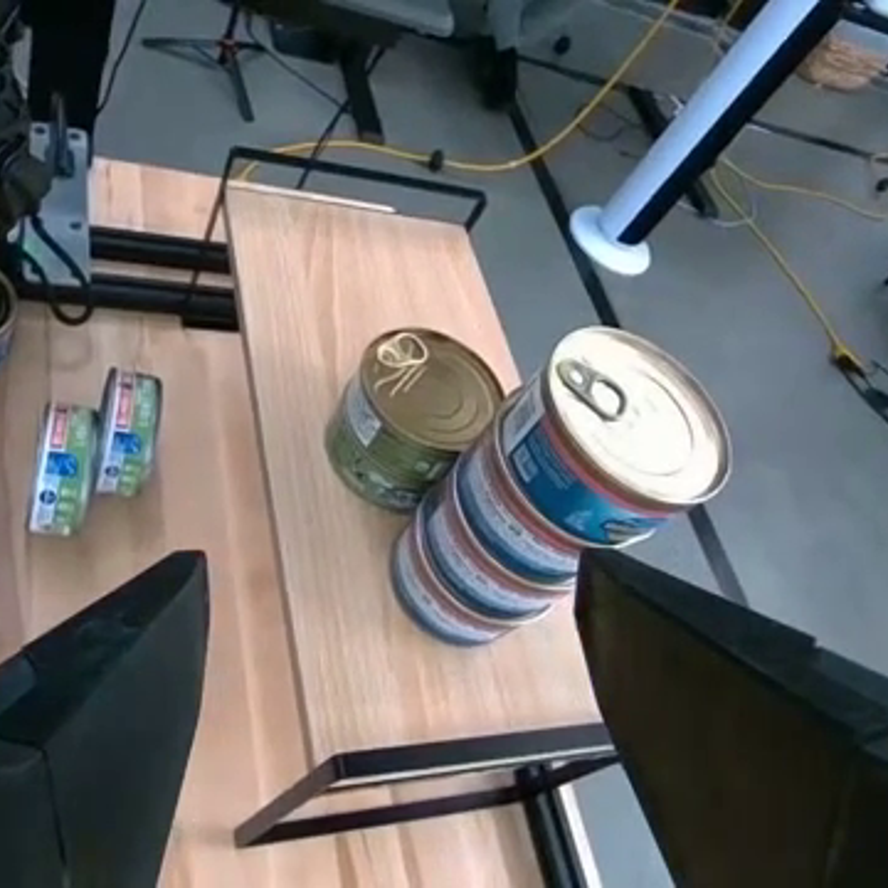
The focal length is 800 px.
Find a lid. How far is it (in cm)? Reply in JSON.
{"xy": [640, 415], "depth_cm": 32.5}
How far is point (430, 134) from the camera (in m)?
2.632
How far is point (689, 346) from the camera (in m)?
2.475
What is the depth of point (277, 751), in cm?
50.9
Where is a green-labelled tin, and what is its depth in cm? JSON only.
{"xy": [70, 440], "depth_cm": 47.9}
